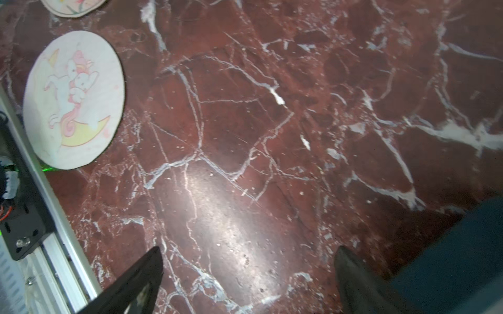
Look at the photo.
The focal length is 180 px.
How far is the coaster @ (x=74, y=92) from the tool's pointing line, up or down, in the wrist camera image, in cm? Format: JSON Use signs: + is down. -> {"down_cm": -5.1}
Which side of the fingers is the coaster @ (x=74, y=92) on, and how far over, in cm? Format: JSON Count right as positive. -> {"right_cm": -24.0}
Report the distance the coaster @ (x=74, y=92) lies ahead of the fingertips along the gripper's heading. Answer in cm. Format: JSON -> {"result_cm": 18.9}
